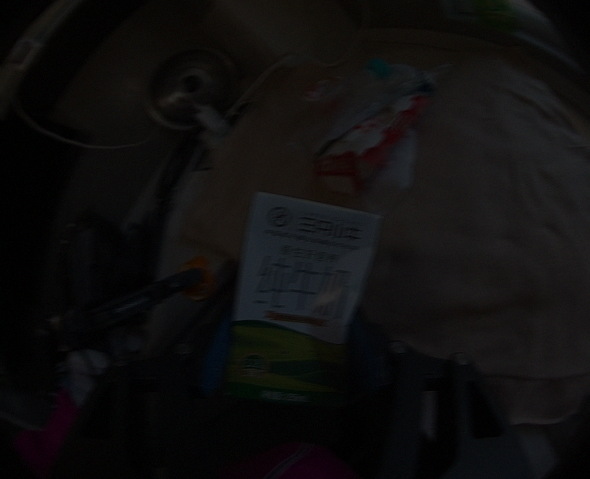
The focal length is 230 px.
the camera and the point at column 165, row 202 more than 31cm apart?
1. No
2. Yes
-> 2. Yes
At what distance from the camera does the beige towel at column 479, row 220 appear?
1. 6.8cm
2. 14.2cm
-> 2. 14.2cm
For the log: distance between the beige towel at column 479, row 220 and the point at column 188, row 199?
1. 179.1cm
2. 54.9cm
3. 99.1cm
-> 2. 54.9cm
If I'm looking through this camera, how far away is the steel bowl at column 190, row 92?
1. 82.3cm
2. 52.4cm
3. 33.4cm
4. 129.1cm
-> 2. 52.4cm
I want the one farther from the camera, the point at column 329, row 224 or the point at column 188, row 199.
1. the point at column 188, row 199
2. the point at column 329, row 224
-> 1. the point at column 188, row 199
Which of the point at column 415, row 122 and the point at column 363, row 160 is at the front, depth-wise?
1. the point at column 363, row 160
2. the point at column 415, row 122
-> 1. the point at column 363, row 160
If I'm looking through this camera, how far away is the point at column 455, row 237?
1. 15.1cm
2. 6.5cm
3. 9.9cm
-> 1. 15.1cm
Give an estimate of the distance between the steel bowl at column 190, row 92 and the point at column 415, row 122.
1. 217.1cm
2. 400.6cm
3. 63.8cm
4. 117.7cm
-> 3. 63.8cm
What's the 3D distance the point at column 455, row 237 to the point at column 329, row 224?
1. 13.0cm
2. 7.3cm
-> 1. 13.0cm
